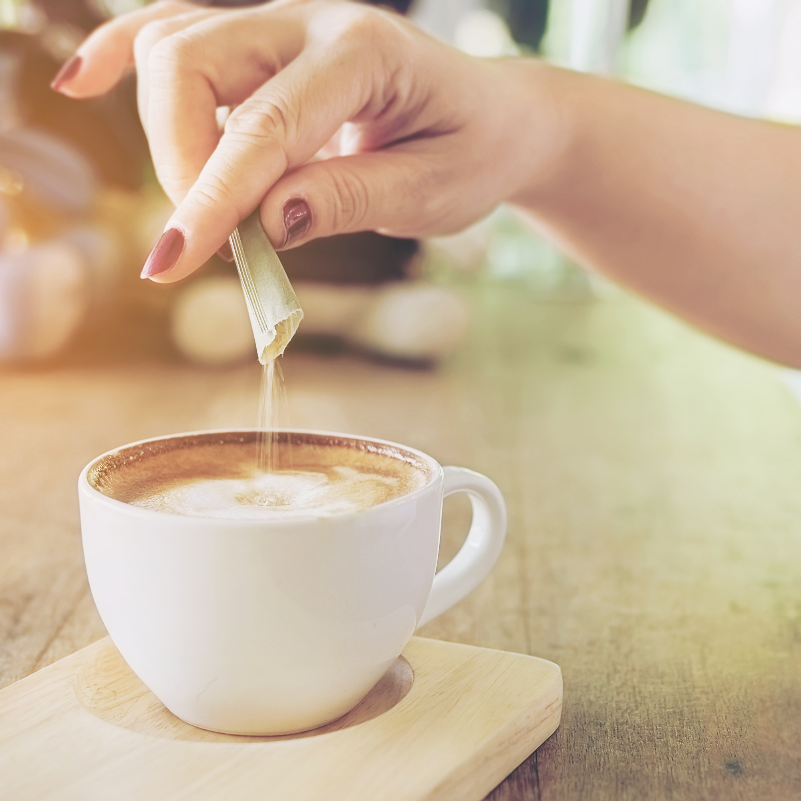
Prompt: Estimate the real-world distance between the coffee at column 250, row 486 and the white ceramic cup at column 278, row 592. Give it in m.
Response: 0.05

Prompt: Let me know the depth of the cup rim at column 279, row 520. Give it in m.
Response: 0.35

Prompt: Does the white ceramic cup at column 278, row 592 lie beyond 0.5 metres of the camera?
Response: No

